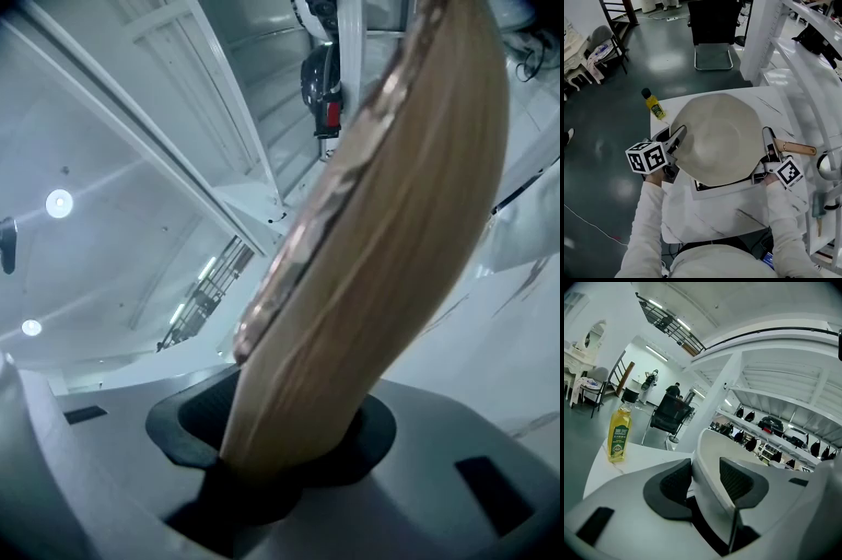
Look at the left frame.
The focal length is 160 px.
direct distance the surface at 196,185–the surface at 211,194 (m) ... 0.22
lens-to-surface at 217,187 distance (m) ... 1.44
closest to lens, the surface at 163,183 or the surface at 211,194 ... surface at 211,194
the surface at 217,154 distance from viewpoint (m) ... 1.25
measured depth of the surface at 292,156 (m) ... 0.91
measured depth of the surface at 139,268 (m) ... 3.63
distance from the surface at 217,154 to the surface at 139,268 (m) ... 4.09
